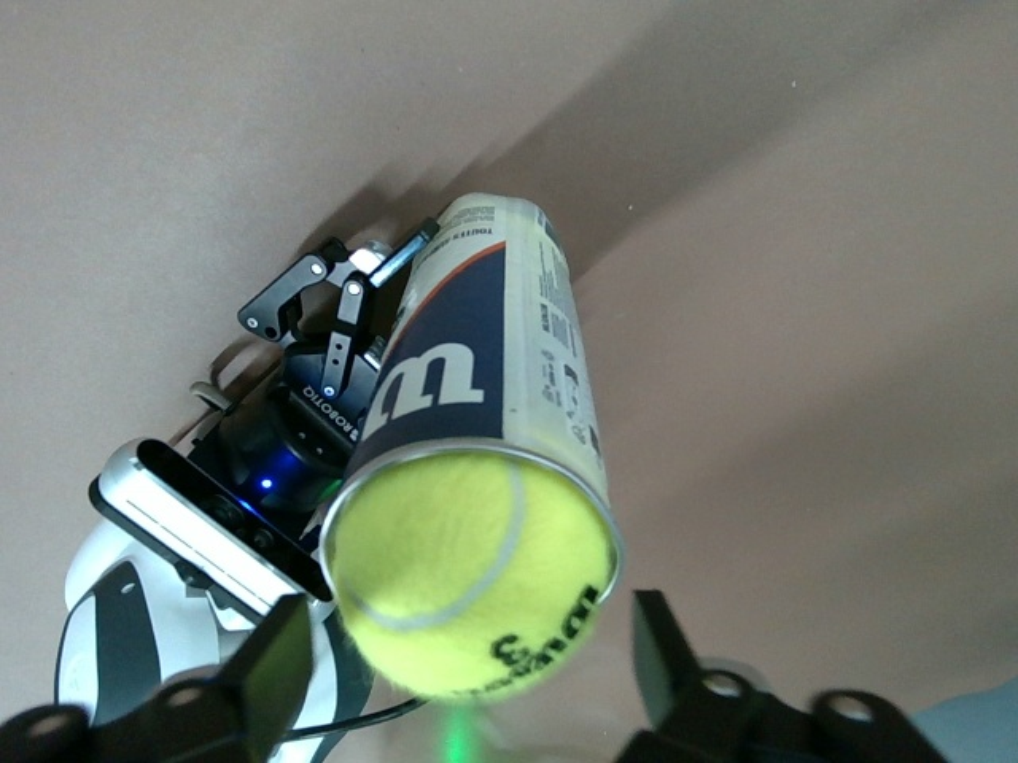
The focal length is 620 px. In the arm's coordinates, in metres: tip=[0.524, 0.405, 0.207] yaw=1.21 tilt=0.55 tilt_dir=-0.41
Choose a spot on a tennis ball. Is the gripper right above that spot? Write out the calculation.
Tennis ball: pixel (468, 560)
Where the gripper would land: (472, 607)
Offset right in the image: about 0.001 m
Offset up in the image: about 0.026 m
Image right, in the arm's axes = (cos(yaw), sin(yaw)) = (cos(1.21), sin(1.21)) = (0.353, 0.936)
Image up, in the arm's axes = (-sin(yaw), cos(yaw)) = (-0.936, 0.353)
Move = offset right * image right + offset up * image up = 0.001 * (0.353, 0.936) + 0.026 * (-0.936, 0.353) = (-0.024, 0.010) m
Goal = tip + move = (0.524, 0.405) + (-0.024, 0.010) = (0.500, 0.415) m
Distance to move = sqrt((-0.024)^2 + 0.010^2) = 0.026 m
Lined up (within 0.02 m)? 0.026 >= 0.02, so no
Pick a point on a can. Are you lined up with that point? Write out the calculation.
Can: pixel (485, 309)
Where the gripper would land: (472, 607)
Offset right in the image: about 0.001 m
Offset up in the image: about 0.044 m
Image right, in the arm's axes = (cos(yaw), sin(yaw)) = (cos(1.21), sin(1.21)) = (0.353, 0.936)
Image up, in the arm's axes = (-sin(yaw), cos(yaw)) = (-0.936, 0.353)
Move = offset right * image right + offset up * image up = 0.001 * (0.353, 0.936) + 0.044 * (-0.936, 0.353) = (-0.041, 0.016) m
Goal = tip + move = (0.524, 0.405) + (-0.041, 0.016) = (0.483, 0.421) m
Distance to move = sqrt((-0.041)^2 + 0.016^2) = 0.044 m
Lined up (within 0.02 m)? 0.044 >= 0.02, so no
